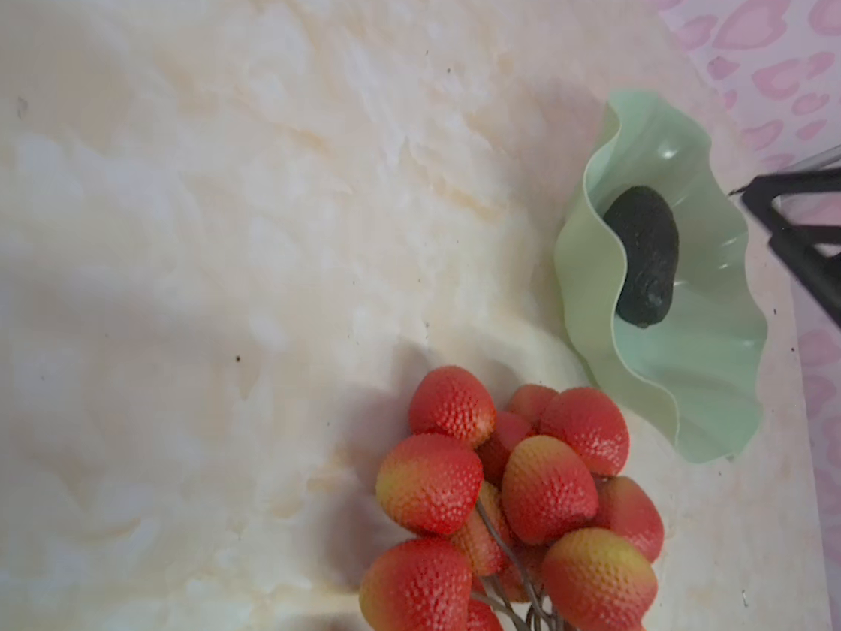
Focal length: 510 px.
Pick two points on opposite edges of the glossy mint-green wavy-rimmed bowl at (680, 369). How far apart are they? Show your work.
True size ≈ 20.5 cm
Edges: (621, 91), (692, 462)
Apparent size = √((692 - 621)² + (462 - 91)²) = 378 px
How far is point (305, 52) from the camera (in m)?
0.225
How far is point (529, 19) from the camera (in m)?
0.357
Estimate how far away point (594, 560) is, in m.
0.176
